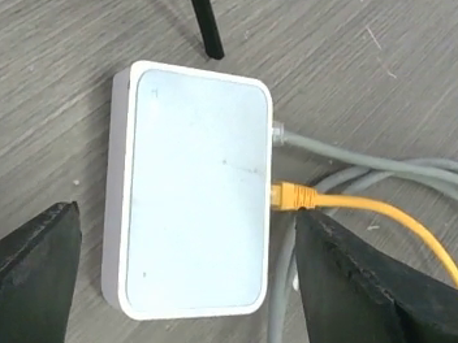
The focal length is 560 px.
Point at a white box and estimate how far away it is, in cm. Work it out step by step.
Position in the image: (189, 160)
Edges: (182, 317), (195, 69)
Size in pixels = sqrt((195 - 182)^2 + (317 - 69)^2) = 248 px
True size: about 10.2 cm
Depth = focal length * true size / size in pixels = 560 * 10.2 / 248 = 23.0 cm
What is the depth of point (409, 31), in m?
0.361
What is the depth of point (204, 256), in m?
0.235
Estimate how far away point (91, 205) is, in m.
0.237
